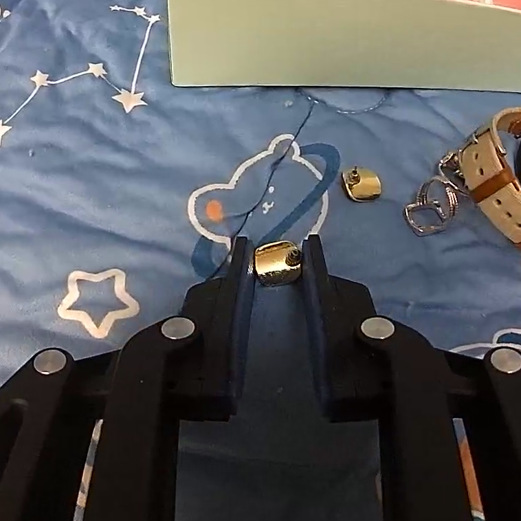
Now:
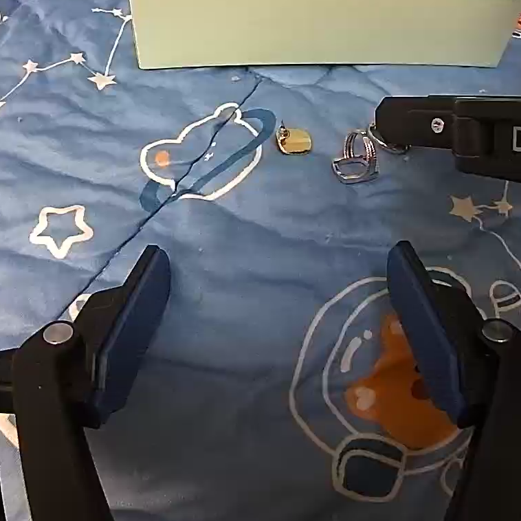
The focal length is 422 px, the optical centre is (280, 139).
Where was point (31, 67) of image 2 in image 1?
[40, 80]
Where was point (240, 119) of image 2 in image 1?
[299, 156]
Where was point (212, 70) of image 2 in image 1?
[258, 91]
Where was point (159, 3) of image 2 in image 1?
[205, 11]
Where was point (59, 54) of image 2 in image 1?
[74, 64]
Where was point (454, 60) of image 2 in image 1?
[513, 87]
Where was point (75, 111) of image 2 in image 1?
[100, 141]
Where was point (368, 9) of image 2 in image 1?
[441, 32]
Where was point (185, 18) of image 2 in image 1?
[235, 30]
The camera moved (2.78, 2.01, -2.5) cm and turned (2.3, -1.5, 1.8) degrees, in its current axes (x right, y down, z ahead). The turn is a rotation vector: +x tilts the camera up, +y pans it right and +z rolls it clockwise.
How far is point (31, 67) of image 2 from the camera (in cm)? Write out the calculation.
Same point in image 1: (40, 80)
Lens distortion: too large to triangulate
Depth ≈ 17.5 cm
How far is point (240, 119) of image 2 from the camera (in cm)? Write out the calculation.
Same point in image 1: (299, 156)
Lens distortion: small
Without the rotation = (299, 156) rotated by (-2.3, 1.5, -1.8) degrees = (311, 172)
Shift in x = 311 - 240 = 71 px
Pixels from centre = 311 - 280 = 31 px
Depth = (focal length * move right - pixels from centre * move ahead) / shift = (422 * 2.78 - 31 * (-2.5)) / 71 = (1173.16 - (-77.5)) / 71 = 1250.66 / 71 = 17.6 cm
